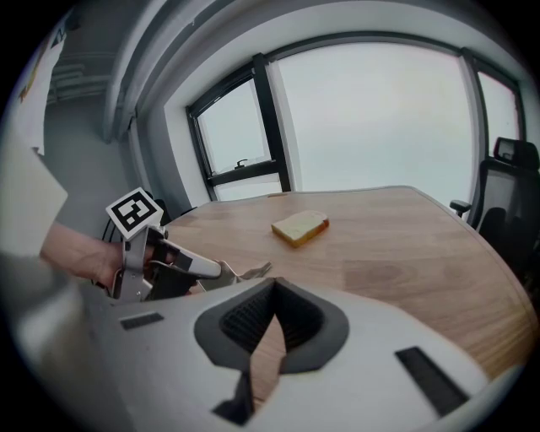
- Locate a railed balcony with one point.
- Not in view
- Between pixel 386,264 and pixel 270,197, what's closest to the camera?
- Pixel 386,264
- Ranking the bread and pixel 177,155 by distance from the camera, which comes out farther?
- Pixel 177,155
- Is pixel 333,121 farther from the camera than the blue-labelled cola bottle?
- Can't see any blue-labelled cola bottle
